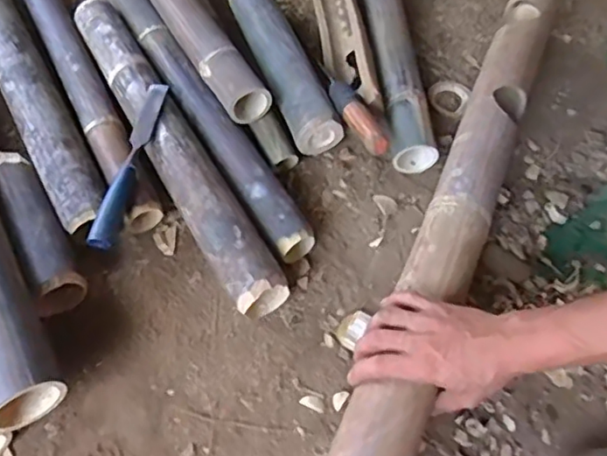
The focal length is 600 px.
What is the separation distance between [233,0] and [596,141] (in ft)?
1.867

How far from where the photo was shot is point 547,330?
0.502 metres

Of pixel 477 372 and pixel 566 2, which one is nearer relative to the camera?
pixel 477 372

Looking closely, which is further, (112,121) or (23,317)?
(112,121)

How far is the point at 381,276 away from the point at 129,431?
0.315 m

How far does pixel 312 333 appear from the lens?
2.194 feet

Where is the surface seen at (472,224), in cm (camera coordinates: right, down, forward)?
(18.4, -0.5, 65.9)

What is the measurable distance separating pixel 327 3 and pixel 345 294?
49.1 centimetres

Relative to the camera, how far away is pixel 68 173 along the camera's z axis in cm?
69.1

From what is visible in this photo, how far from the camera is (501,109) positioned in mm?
744

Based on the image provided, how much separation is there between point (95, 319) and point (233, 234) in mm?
175

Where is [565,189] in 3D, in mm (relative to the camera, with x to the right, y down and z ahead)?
(337, -51, 774)

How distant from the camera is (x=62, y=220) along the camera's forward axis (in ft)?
2.225

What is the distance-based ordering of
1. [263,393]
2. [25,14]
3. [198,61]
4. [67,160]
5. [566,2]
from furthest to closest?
[566,2] > [25,14] > [198,61] > [67,160] > [263,393]

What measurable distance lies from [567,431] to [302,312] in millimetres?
295

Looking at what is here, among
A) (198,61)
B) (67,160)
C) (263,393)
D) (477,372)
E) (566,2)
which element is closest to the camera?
(477,372)

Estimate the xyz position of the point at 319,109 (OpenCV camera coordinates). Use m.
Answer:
(0.020, -0.149, 0.739)

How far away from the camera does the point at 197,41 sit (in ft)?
2.562

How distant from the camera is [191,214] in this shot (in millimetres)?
679

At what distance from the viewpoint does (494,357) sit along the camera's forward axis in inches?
20.88

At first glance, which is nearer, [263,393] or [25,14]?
[263,393]

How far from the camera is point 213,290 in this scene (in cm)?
68.9

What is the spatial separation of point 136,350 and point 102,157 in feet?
0.780
